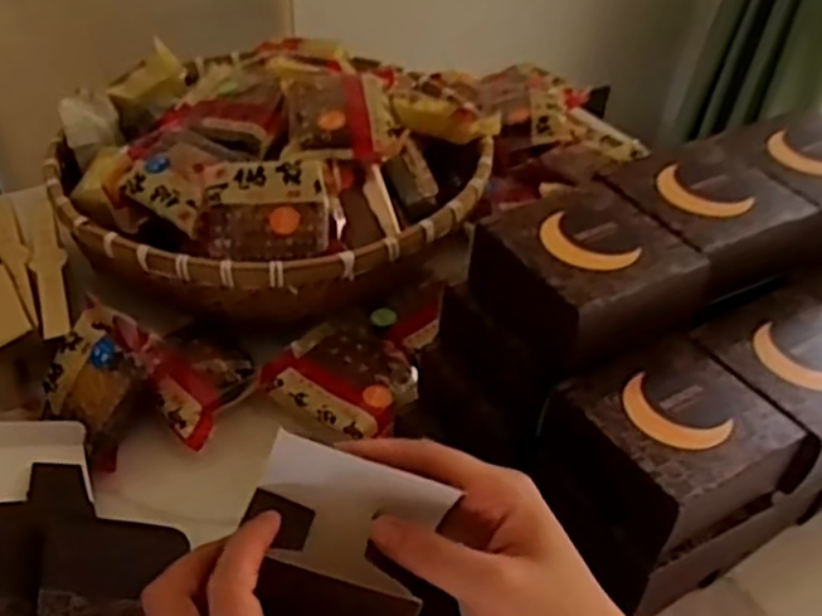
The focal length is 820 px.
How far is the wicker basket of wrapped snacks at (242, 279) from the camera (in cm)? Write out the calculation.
Endpoints: (43, 182), (489, 182)
True span: about 36.8 cm
Span in the image = 489 - 43 = 446 px
Depth = focal length * true span / span in the image = 820 * 36.8 / 446 = 67.7 cm
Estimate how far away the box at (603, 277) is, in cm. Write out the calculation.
Endpoints: (490, 313), (670, 231)
True span: about 10.7 cm
Span in the image = sqrt((670 - 490)^2 + (313 - 231)^2) = 198 px
Depth = focal length * true span / span in the image = 820 * 10.7 / 198 = 44.3 cm
